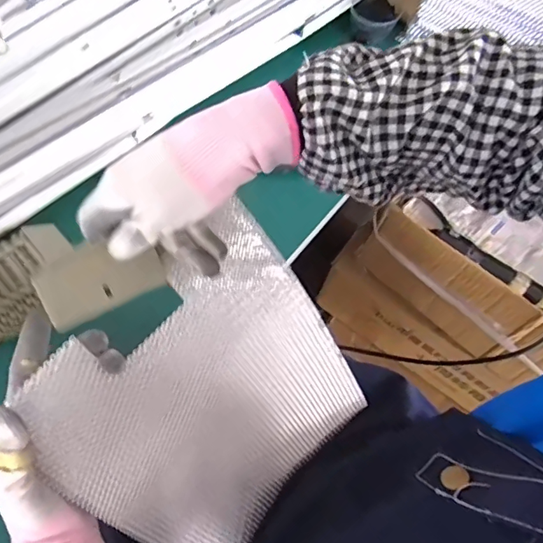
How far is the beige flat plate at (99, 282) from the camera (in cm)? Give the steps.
Opposite edges: (42, 306), (155, 251)
Actual size ~ 9.0 cm
Size in pixels = sqrt((155 - 42)**2 + (306 - 251)**2) = 126 px
Focal length ~ 480 px
Depth = focal length * actual size / size in pixels = 480 * 9.0 / 126 = 34.3 cm
